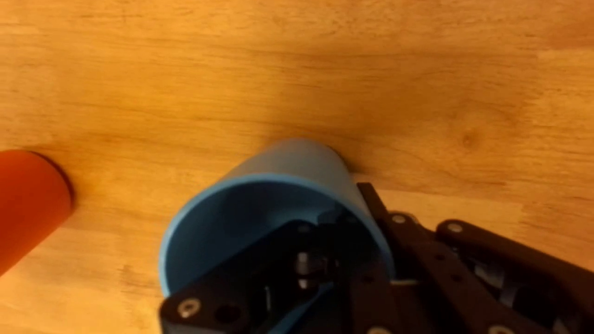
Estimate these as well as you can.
**Need depth of the blue plastic cup seen at (274, 199) from the camera. Report lengths in centimetres.**
19 centimetres

**From the camera's point of view, is the spot at pixel (251, 46) more than 9 centimetres away? (Y/N)**
Y

**What is the depth value of the spot at pixel (446, 78), in centimetres?**
17 centimetres

**Need depth of the spot at pixel (55, 148) from the camera. Report lengths in centimetres.**
22 centimetres

**Measure how much further back the spot at pixel (162, 197) is relative to the spot at pixel (460, 87). Report lengths in centimetres.**
5 centimetres

**Estimate the camera's range to the spot at pixel (167, 59). Report lengths in centimetres.**
18 centimetres

**How far does the spot at pixel (227, 94) lie from the point of view of this shot, in centimetres?**
19 centimetres

**Measure the straight-line distance from the blue plastic cup seen at (274, 199) to the spot at pixel (446, 78). Report lengths in centimetres.**
11 centimetres

